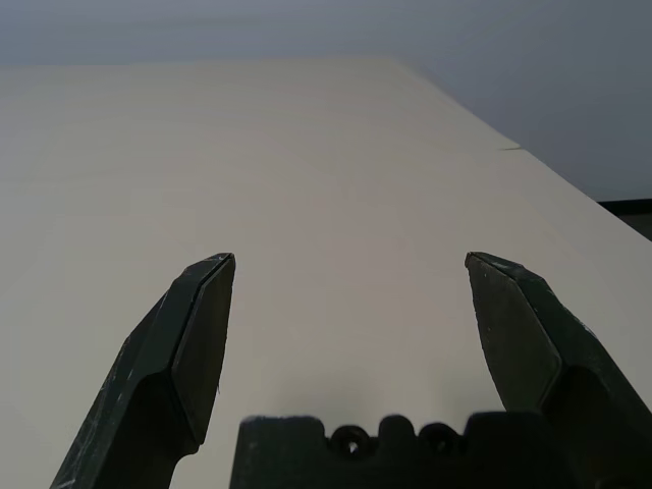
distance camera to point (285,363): 8.5 inches
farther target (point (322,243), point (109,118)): point (109,118)
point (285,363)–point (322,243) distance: 4.5 inches
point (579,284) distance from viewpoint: 10.6 inches
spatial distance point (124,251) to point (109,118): 14.1 inches
